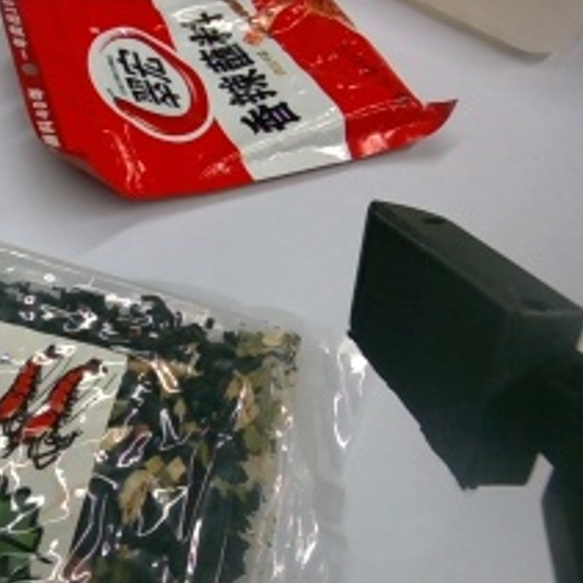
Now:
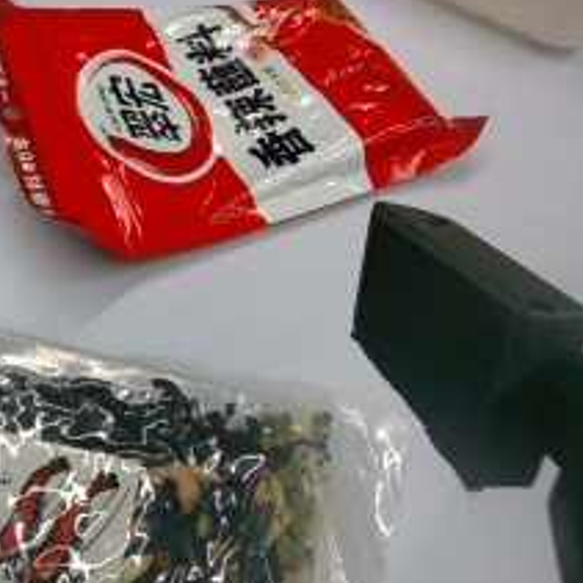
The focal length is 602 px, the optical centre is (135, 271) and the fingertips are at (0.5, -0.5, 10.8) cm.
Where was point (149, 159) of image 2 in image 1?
[150, 119]
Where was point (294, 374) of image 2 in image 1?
[270, 302]
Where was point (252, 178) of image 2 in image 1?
[242, 141]
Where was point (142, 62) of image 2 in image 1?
[148, 40]
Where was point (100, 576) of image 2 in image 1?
[86, 439]
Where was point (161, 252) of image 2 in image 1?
[158, 197]
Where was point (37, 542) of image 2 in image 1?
[31, 409]
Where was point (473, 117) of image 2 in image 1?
[445, 101]
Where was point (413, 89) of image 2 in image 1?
[391, 74]
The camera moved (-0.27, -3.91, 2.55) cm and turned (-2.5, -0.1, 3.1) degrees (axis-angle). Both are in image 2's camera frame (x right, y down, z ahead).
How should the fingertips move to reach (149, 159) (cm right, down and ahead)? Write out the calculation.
Match in image 1: (150, 119)
Lens distortion: small
Without the rotation = (150, 119) rotated by (2.5, 0.1, -3.1) degrees = (142, 90)
Parallax in y = 90 − 159 = -69 px
Pixels from centre = 90 − 271 = -181 px
Depth = (focal length × move down − pixels from centre × move ahead) / parallax = (602 × (-3.91) − (-181) × 2.55) / (-69) = (-2353.82 − (-461.55)) / (-69) = -1892.27 / (-69) = 27.4 cm
Right of the camera = (x − centre x) × depth / focal length = (149 − 135) × 27.4 / 602 = 0.6 cm
Down from the camera = (y − centre y) × depth / focal length = (159 − 271) × 27.4 / 602 = -5.1 cm
From the fingertips = (right, down, depth) − fingertips = (0.6, -5.1, 27.4) − (0.5, -0.5, 10.8) = (0.1, -4.6, 16.6) cm
Would closing now pinch that exact spot? no
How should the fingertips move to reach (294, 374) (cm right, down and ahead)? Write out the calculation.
Match in image 1: (270, 302)
Lens distortion: small
Without the rotation = (270, 302) rotated by (2.5, 0.1, -3.1) degrees = (272, 268)
Parallax in y = 268 − 374 = -106 px
Pixels from centre = 268 − 271 = -3 px
Depth = (focal length × move down − pixels from centre × move ahead) / parallax = (602 × (-3.91) − (-3) × 2.55) / (-106) = (-2353.82 − (-7.65)) / (-106) = -2346.17 / (-106) = 22.1 cm
Right of the camera = (x − centre x) × depth / focal length = (294 − 135) × 22.1 / 602 = 5.8 cm
Down from the camera = (y − centre y) × depth / focal length = (374 − 271) × 22.1 / 602 = 3.8 cm
From the fingertips = (right, down, depth) − fingertips = (5.8, 3.8, 22.1) − (0.5, -0.5, 10.8) = (5.3, 4.3, 11.3) cm
Would closing now pinch that exact spot? no
